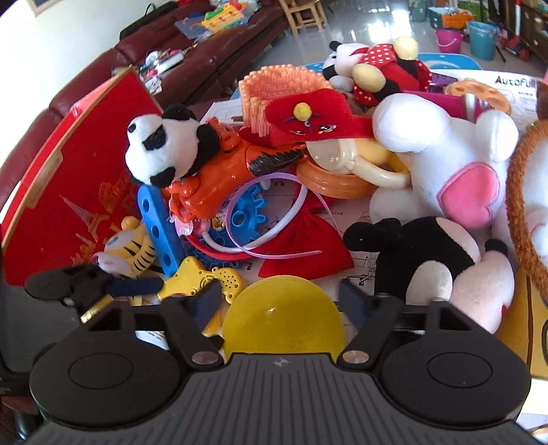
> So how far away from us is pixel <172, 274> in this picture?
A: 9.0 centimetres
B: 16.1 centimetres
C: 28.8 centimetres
C
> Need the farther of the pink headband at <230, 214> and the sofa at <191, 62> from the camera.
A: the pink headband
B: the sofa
B
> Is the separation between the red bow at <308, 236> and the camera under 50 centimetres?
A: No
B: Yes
B
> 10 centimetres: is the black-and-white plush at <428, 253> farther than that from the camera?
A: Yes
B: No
A
